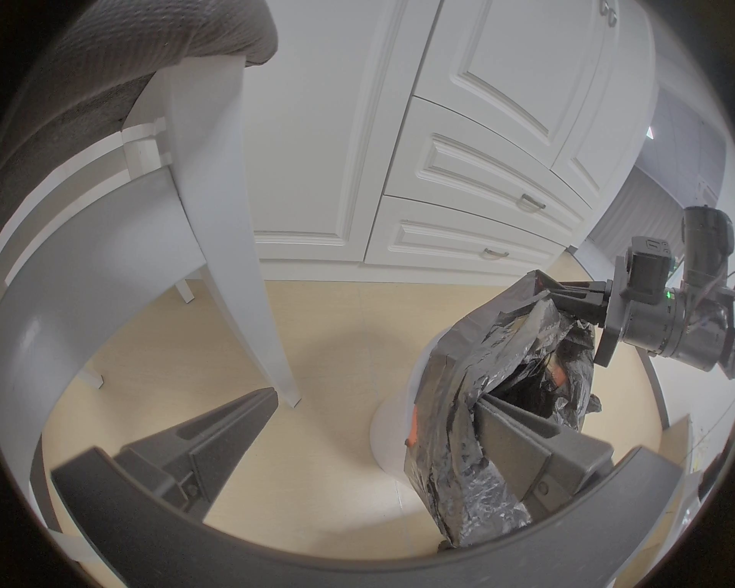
### In terms of depth, which comes first from the camera: the point at [301, 138] or the point at [293, 359]? Use a full sentence.
In the comparison between the point at [301, 138] and the point at [293, 359], the closer to the camera is the point at [301, 138].

### In this picture, how far from the camera is the point at [383, 167]? Use a full sentence.
Relative to the camera, the point at [383, 167] sits at a depth of 31.5 cm.

### Determine the distance from the point at [293, 359] to the point at [320, 236]. Use a full sentence.
The Euclidean distance from the point at [293, 359] to the point at [320, 236] measures 26.6 cm.

